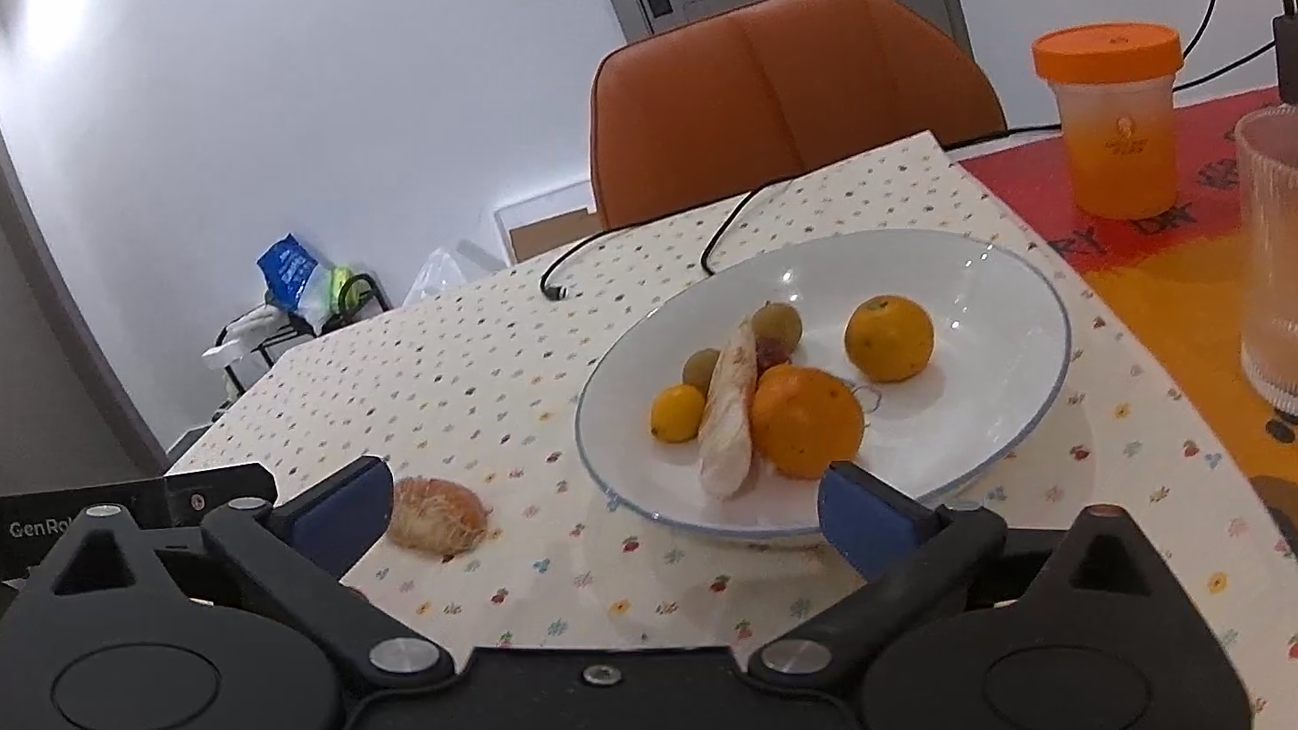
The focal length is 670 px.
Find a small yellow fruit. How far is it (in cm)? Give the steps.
Position in the image: (674, 417)
Edges: (678, 384), (678, 442)
Apparent span = 442 − 384 = 58 px
Real span ≈ 2.5 cm
Depth = focal length × real span ÷ apparent span = 670 × 2.5 ÷ 58 = 28.9 cm
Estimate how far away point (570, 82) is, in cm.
171.9
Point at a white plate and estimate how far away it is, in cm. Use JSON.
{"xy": [992, 377], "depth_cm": 23.3}
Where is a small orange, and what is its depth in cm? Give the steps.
Position in the image: (808, 422)
Edges: (798, 478), (814, 369)
Apparent span = √((814 − 798)² + (478 − 369)²) = 110 px
Real span ≈ 4.0 cm
Depth = focal length × real span ÷ apparent span = 670 × 4.0 ÷ 110 = 24.4 cm
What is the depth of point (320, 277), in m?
1.97
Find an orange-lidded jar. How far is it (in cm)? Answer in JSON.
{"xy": [1111, 74], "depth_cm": 26.8}
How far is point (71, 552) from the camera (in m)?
0.06
